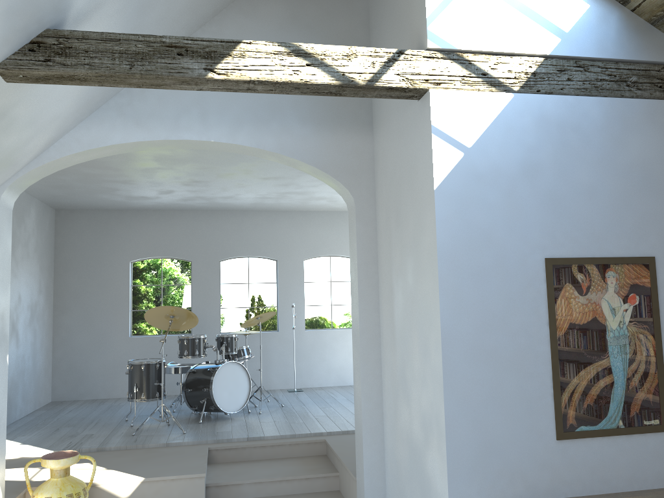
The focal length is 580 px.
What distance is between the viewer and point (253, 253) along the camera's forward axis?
950 centimetres

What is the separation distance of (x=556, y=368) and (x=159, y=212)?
24.0ft

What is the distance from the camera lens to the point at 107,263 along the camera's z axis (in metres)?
9.05

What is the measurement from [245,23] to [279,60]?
1.52m

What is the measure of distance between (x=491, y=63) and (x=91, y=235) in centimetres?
738

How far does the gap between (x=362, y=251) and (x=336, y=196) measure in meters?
4.12

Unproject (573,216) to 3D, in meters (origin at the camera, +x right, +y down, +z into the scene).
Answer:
(1.45, -0.19, 3.46)

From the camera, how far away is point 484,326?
3.29 m

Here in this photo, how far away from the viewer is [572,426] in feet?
10.9

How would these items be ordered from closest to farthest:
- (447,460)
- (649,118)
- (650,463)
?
(447,460) → (650,463) → (649,118)

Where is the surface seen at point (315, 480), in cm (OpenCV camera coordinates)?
(-15, 210, 523)

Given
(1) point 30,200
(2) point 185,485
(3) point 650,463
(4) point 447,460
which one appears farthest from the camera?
(1) point 30,200

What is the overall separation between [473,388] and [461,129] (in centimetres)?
149

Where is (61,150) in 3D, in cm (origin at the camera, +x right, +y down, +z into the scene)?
(-196, -72, 417)

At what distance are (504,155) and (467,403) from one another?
4.78 feet

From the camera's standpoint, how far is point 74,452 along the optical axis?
14.7 feet

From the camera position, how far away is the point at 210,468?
18.1ft

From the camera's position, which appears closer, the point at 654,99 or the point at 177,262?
the point at 654,99

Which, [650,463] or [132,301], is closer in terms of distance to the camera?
[650,463]

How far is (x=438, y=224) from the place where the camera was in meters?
3.30

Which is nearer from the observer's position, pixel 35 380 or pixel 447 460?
pixel 447 460

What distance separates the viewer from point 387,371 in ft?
14.1

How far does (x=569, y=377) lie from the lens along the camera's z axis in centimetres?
335
